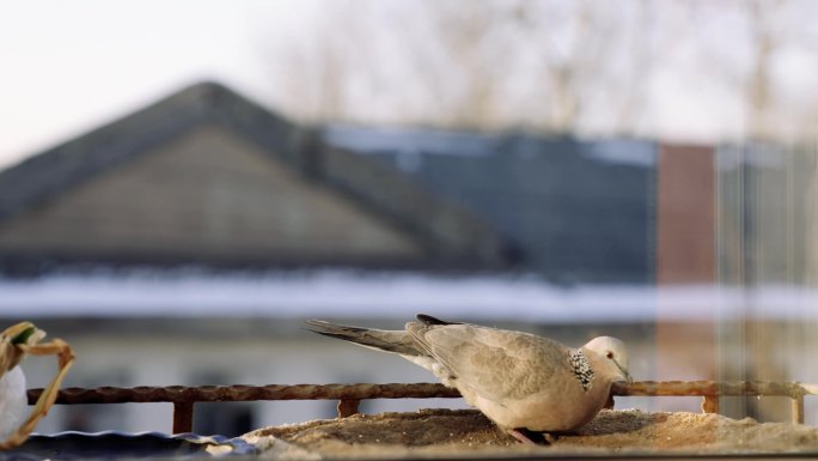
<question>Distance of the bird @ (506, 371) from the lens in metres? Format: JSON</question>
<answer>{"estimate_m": 1.34}</answer>
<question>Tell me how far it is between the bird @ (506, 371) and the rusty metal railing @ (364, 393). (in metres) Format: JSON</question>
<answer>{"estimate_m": 0.13}</answer>
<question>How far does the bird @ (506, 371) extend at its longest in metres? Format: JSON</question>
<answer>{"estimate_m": 0.27}</answer>
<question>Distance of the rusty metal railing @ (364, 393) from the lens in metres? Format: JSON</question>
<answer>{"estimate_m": 1.33}</answer>
